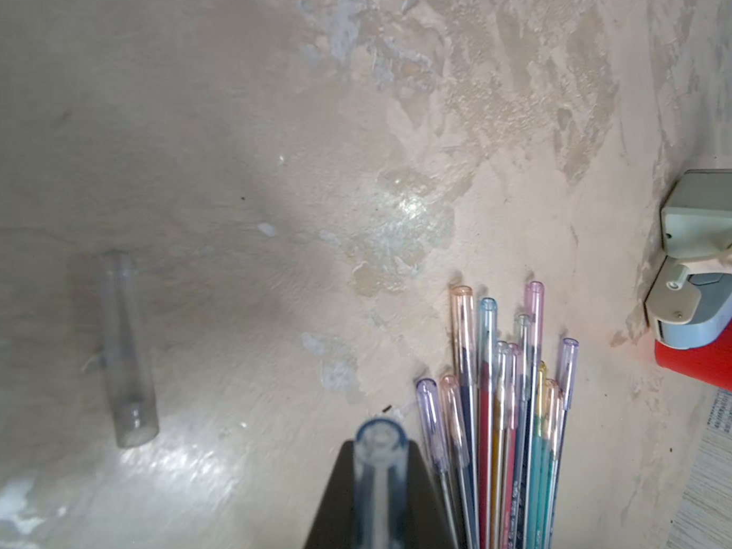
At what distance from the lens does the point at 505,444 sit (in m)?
0.208

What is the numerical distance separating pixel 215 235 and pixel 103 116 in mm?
36

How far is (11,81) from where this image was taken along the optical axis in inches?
3.07

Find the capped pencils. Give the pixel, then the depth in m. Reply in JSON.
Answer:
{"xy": [499, 418], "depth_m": 0.198}

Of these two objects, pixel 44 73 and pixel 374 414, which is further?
pixel 374 414

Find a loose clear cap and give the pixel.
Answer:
(128,357)

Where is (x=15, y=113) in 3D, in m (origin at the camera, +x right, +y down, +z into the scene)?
(-0.075, -0.033, 0.079)

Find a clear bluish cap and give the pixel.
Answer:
(380, 434)

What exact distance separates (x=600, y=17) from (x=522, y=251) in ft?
0.454

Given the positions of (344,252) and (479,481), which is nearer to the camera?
(344,252)

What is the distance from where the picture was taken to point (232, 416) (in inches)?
4.67

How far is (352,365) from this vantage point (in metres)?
0.141

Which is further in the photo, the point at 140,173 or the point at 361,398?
the point at 361,398

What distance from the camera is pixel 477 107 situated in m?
0.153

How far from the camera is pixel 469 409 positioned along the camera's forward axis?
0.600ft

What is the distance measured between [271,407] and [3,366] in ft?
0.221

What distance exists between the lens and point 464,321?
0.164 metres

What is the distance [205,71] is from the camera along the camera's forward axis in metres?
0.096

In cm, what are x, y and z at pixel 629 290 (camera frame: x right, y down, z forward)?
(22.1, 1.2, 28.6)

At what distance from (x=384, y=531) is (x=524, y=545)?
0.801 feet
